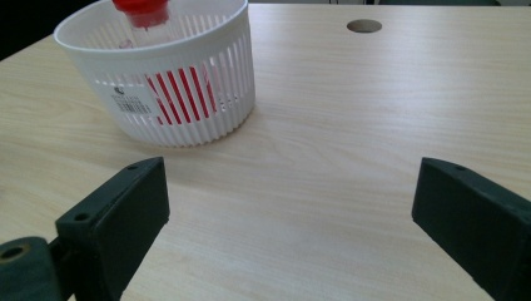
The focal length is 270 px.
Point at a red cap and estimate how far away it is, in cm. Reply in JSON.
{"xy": [143, 14], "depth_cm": 19.8}
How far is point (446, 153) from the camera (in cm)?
22.1
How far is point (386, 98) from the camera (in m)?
0.277
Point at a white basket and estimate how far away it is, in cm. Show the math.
Location: (174, 87)
Edge pixels: (82, 73), (253, 73)
Span in pixels = 253 - 82 = 171 px
Physical span ≈ 13.7 cm
Depth = focal length × physical span / span in pixels = 270 × 13.7 / 171 = 21.6 cm
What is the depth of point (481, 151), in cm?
21.9
